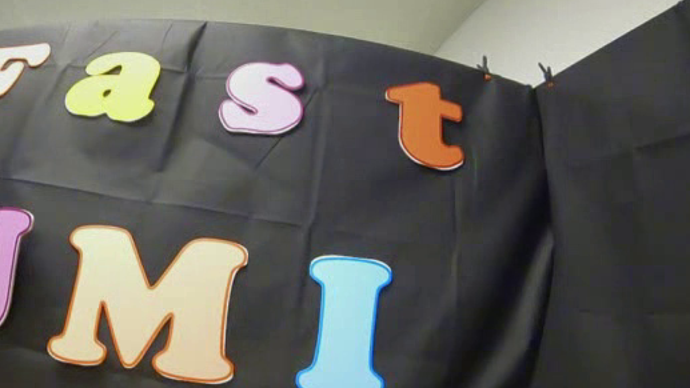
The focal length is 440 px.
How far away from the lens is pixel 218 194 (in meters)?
0.853

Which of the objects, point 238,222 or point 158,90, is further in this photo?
point 158,90

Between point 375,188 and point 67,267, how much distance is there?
66.8 cm

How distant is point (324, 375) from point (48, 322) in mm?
557

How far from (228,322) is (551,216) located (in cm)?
80.9

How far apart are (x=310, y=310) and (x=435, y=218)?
0.359 meters

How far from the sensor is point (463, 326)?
0.815 meters

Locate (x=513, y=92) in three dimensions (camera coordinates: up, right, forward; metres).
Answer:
(0.354, 0.502, 1.153)

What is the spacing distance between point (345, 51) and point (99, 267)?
871 mm

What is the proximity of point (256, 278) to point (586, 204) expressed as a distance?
2.515 feet

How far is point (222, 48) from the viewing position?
104.9cm

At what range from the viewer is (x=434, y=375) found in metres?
0.759

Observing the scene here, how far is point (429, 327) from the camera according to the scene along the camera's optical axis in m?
0.801

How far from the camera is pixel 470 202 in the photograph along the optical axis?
960 millimetres

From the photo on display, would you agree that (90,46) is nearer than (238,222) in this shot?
No

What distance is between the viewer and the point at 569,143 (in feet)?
3.251

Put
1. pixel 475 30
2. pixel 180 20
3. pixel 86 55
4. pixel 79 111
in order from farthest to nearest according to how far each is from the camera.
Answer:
pixel 475 30, pixel 180 20, pixel 86 55, pixel 79 111

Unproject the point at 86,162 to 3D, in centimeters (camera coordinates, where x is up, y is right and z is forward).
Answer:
(10.6, -54.9, 80.6)

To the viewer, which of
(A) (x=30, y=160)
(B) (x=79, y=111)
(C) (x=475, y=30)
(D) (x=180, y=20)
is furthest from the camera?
(C) (x=475, y=30)

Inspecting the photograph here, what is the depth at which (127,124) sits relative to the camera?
87.6cm

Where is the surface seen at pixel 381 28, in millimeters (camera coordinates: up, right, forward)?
(1187, 288, 2512)

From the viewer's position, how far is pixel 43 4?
2.091 meters

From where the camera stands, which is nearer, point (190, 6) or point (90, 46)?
point (90, 46)
